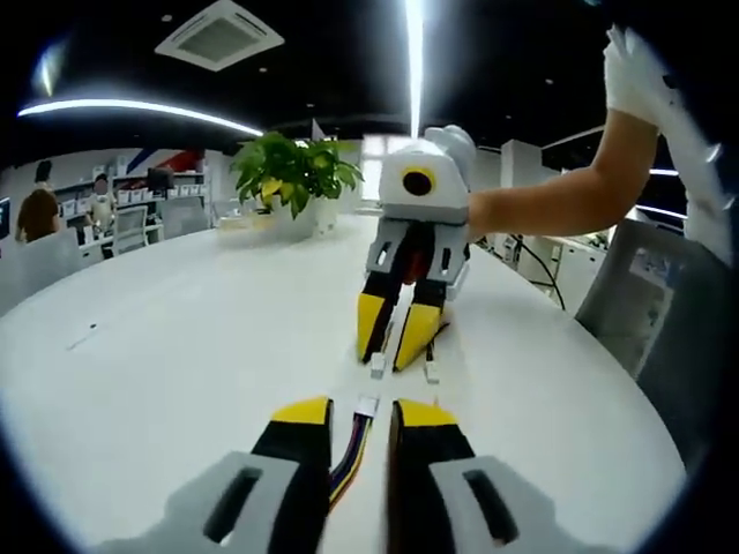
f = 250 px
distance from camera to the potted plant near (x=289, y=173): 54 cm
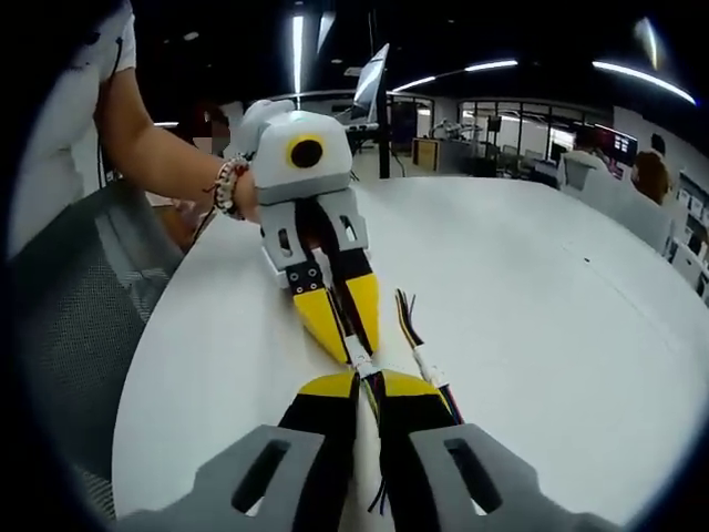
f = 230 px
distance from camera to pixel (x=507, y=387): 12 cm
